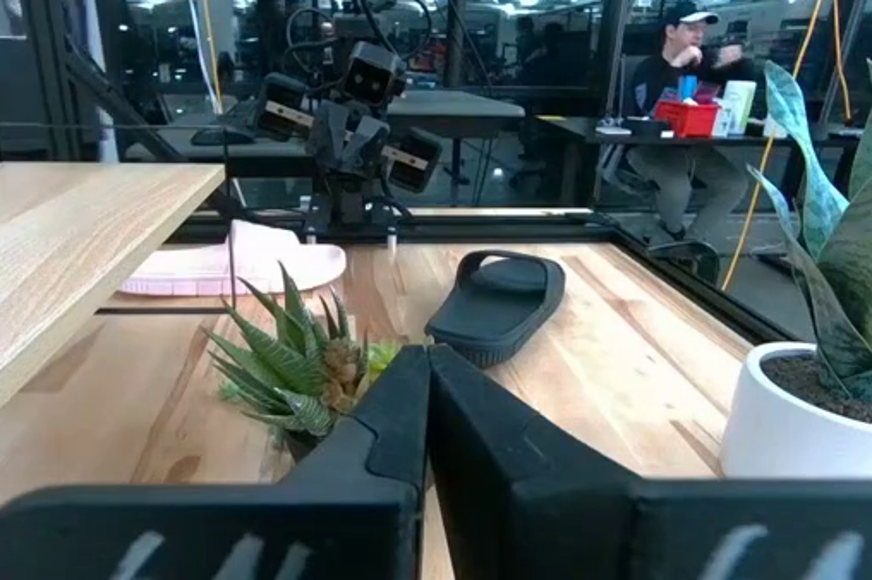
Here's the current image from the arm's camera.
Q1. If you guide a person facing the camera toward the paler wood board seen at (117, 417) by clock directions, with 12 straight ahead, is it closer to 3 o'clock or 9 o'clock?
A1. 3 o'clock.

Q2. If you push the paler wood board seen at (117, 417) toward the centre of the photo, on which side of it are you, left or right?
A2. Left.

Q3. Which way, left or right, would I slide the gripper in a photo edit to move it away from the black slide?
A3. Left.

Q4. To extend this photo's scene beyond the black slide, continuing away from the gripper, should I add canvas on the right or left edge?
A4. Right.

